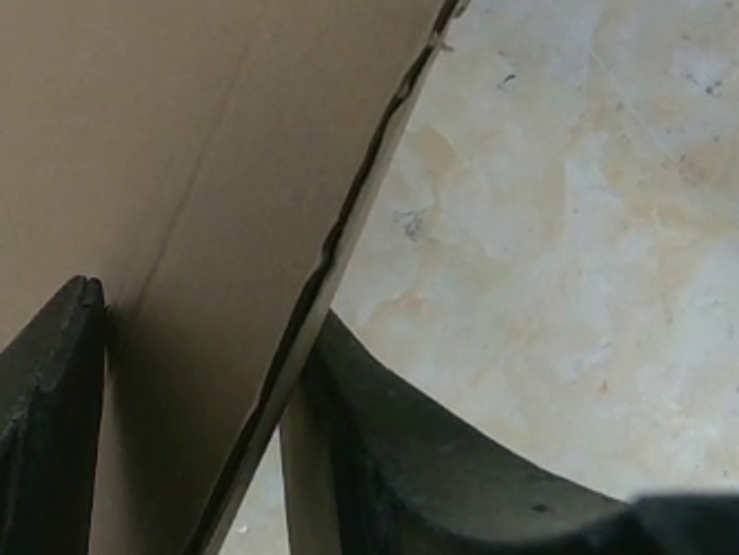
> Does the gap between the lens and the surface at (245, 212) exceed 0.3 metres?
No
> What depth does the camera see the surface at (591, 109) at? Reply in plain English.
0.324 metres from the camera.
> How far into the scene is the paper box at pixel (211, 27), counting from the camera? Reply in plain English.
Depth: 0.139 metres.
